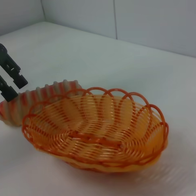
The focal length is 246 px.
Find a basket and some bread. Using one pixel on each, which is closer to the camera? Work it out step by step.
Basket: pixel (94, 130), depth ≈ 35.8 cm
Bread: pixel (34, 99), depth ≈ 40.7 cm
Comparison: 35.8 < 40.7
Answer: basket
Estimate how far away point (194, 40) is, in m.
0.486
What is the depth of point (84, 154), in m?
0.319
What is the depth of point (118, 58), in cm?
56.3
